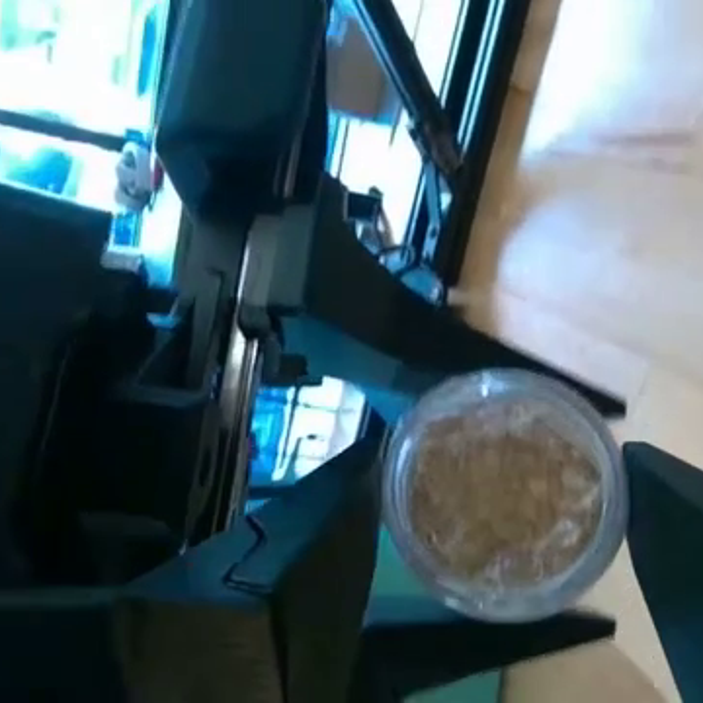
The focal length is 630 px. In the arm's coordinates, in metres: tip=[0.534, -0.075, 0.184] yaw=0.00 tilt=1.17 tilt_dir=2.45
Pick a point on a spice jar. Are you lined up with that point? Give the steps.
Spice jar: at (506, 487)
Going straight down, the gripper lands at: (499, 467)
Gap right in the picture ≈ 0.007 m
Gap up in the picture ≈ -0.004 m
Picture right, in the arm's axes = (cos(yaw), sin(yaw)) = (cos(0.00), sin(0.00)) = (1.000, 0.000)
Picture up, in the arm's axes = (-sin(yaw), cos(yaw)) = (0.000, 1.000)
Move = gap right × picture right + gap up × picture up = 0.007 × (1.000, 0.000) + (-0.004) × (0.000, 1.000) = (0.007, -0.004) m
Target = tip + move = (0.534, -0.075) + (0.007, -0.004) = (0.541, -0.079) m
Distance to move = √(0.007² + (-0.004)²) = 0.008 m
Lined up (within 0.02 m)? 0.008 < 0.02, so yes
